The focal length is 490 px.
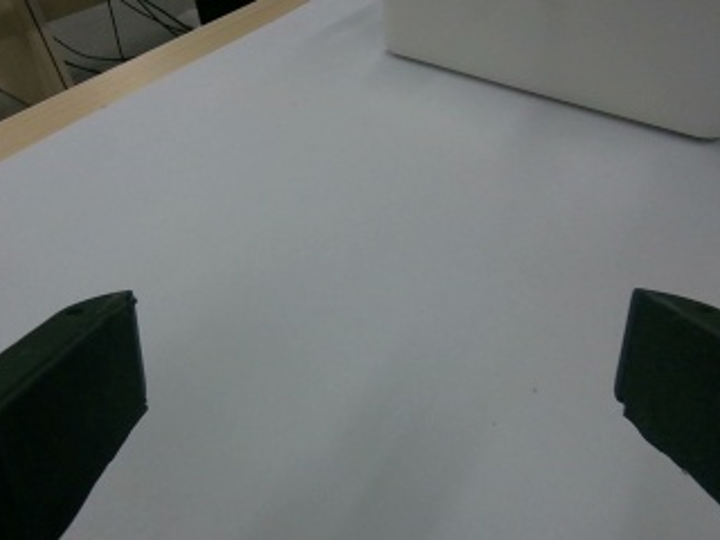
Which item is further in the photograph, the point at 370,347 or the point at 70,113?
the point at 70,113

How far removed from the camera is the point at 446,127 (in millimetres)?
346

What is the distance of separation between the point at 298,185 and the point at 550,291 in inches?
6.18

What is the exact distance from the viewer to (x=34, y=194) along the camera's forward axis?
0.294 metres

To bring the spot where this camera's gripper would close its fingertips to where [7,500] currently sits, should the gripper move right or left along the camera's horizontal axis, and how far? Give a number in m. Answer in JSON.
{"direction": "left", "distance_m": 0.047}

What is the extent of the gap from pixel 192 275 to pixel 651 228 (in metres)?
0.251

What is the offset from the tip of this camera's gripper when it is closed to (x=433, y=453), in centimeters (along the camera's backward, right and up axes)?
(-7.4, 2.3, -6.3)

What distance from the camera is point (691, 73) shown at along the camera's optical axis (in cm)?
30.4

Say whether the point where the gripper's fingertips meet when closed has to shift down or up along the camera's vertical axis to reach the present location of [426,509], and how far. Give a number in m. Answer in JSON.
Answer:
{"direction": "down", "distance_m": 0.078}

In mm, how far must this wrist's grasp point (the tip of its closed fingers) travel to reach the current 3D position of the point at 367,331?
115

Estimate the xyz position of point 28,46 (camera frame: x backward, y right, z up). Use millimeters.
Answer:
(-1414, -997, 673)

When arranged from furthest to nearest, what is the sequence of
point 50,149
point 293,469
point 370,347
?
point 50,149 > point 370,347 > point 293,469

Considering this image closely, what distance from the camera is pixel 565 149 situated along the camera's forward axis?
1.074ft

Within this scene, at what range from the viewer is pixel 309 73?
1.327 feet

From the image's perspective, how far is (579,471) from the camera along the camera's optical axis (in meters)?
0.184

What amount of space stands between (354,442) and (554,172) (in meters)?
0.215

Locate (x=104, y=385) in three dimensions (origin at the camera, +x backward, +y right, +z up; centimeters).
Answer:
(-7.5, -4.0, -1.8)

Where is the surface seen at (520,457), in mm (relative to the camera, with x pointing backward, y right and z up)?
(-188, 61, -72)

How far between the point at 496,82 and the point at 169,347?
1.010 feet

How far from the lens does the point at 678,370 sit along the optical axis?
0.268 ft

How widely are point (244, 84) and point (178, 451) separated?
30.3 cm

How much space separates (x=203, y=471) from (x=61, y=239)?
167 mm

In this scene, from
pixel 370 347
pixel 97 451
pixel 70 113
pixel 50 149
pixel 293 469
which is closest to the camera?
pixel 97 451

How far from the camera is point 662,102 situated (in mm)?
323

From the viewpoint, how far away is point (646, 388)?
0.292ft

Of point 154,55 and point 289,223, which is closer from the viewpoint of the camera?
point 289,223

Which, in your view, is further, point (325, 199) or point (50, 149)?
point (50, 149)
